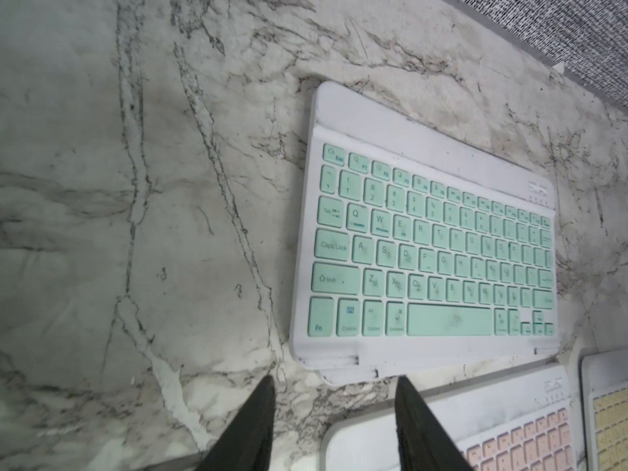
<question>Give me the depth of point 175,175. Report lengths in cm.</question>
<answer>about 12.8 centimetres</answer>
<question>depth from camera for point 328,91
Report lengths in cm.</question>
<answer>about 15.8 centimetres</answer>
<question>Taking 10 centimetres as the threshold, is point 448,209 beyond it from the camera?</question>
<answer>yes</answer>
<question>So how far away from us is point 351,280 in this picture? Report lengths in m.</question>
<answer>about 0.148 metres</answer>
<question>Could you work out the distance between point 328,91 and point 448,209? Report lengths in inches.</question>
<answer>about 4.4 inches</answer>
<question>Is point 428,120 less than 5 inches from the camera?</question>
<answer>no</answer>
